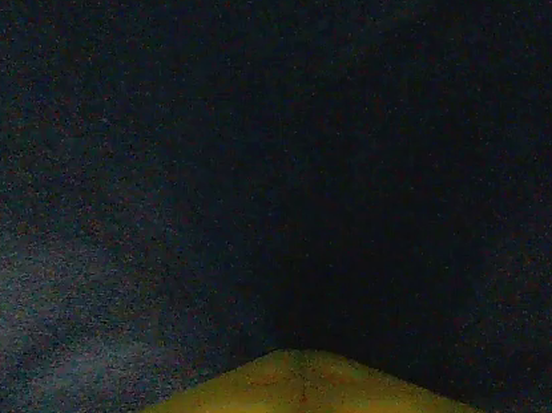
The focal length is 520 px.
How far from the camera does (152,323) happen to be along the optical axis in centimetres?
9.9

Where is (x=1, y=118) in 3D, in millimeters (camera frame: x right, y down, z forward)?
(-38, -12, 73)

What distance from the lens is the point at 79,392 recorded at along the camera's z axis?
11.4cm

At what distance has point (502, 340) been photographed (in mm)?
96

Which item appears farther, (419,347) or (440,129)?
(419,347)

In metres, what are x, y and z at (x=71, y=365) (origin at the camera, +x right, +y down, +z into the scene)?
(-0.042, 0.032, 0.109)

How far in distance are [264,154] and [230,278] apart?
2.6 centimetres

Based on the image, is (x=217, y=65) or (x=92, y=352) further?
(x=92, y=352)

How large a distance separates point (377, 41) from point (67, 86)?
41 millimetres

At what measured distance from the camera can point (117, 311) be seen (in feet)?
0.321

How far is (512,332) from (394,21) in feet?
0.205

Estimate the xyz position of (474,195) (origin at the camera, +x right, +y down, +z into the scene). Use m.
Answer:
(0.031, -0.002, 0.079)

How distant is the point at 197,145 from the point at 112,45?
18 millimetres

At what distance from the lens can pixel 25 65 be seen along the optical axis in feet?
0.223

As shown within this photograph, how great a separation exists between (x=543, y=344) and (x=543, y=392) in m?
0.013

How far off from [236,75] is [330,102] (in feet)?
0.044

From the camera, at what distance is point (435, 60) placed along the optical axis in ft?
0.219

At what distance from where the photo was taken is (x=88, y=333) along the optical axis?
0.102 meters

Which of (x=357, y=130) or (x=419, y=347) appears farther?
(x=419, y=347)

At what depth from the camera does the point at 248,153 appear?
76 mm

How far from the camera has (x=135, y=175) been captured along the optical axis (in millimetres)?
79
